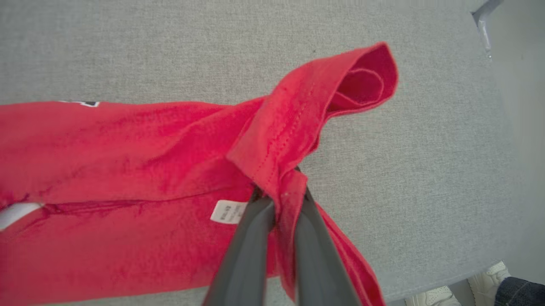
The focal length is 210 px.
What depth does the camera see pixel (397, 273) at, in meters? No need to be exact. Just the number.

0.19

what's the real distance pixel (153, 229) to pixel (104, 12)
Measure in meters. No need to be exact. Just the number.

0.19

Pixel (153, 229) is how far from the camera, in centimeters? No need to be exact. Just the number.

15

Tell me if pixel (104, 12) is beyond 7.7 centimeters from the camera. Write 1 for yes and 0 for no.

1

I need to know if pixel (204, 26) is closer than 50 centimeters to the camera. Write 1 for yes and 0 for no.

1

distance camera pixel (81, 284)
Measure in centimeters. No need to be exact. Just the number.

14

